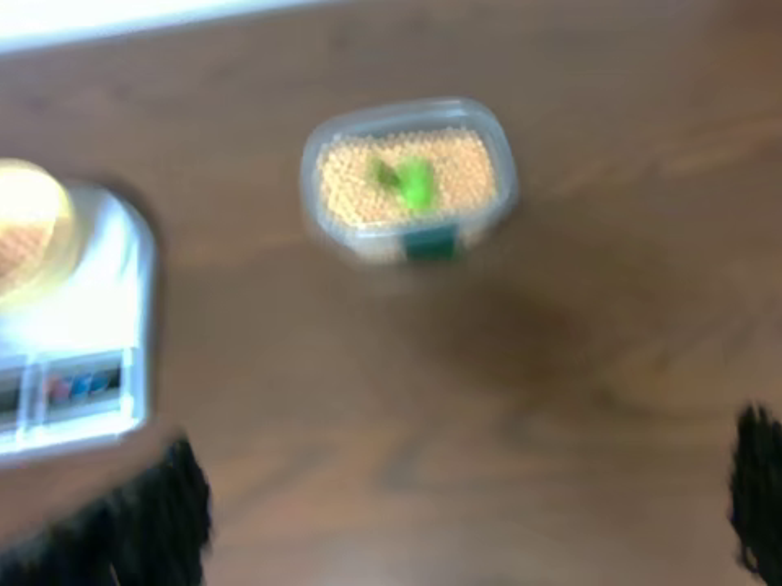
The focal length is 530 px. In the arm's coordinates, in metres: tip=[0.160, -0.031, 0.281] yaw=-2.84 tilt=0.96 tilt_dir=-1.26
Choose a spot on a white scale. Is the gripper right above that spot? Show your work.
White scale: at (41, 365)
Where the gripper would land: (462, 568)
Offset right in the picture ≈ -0.319 m
Offset up in the picture ≈ 0.132 m
Picture right, in the arm's axes = (cos(yaw), sin(yaw)) = (cos(-2.84), sin(-2.84)) = (-0.955, -0.297)
Picture up, in the arm's axes = (-sin(yaw), cos(yaw)) = (0.297, -0.955)
Move = offset right × picture right + offset up × picture up = -0.319 × (-0.955, -0.297) + 0.132 × (0.297, -0.955) = (0.344, -0.031) m
New position = tip + move = (0.160, -0.031) + (0.344, -0.031) = (0.504, -0.062) m
Length of the move = √(0.344² + (-0.031)²) = 0.345 m
Lined up (within 0.02 m)? 0.345 ≥ 0.02, so no
